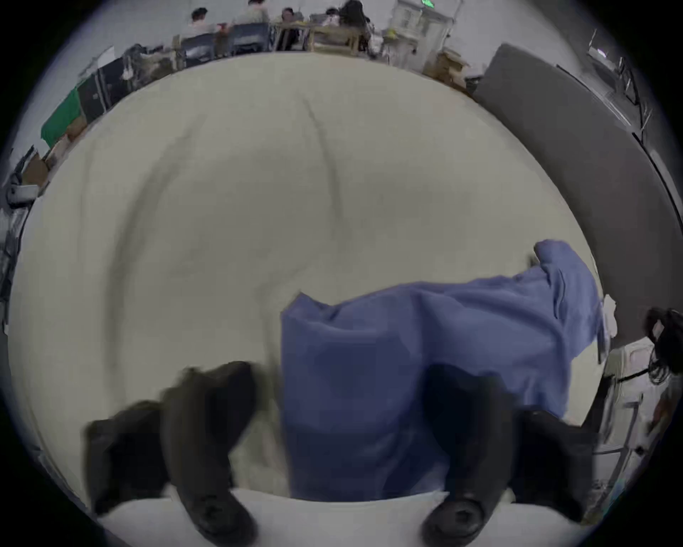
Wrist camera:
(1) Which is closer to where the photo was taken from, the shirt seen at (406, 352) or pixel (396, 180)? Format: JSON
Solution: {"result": "shirt seen at (406, 352)"}
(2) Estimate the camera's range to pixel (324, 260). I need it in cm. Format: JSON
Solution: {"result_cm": 13.1}
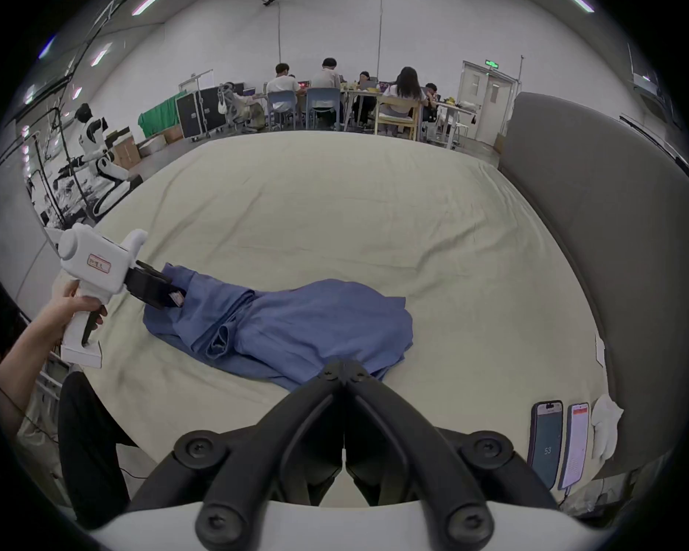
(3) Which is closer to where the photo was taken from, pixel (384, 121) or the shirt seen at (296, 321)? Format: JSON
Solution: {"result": "shirt seen at (296, 321)"}
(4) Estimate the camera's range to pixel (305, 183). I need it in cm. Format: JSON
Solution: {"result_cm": 57.2}
